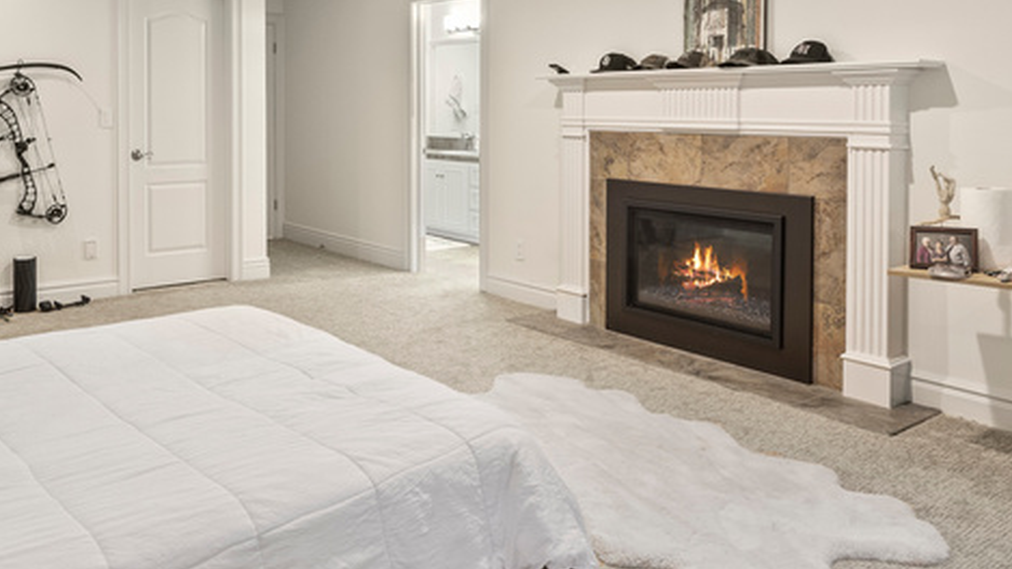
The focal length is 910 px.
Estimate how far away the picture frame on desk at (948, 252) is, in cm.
351.6
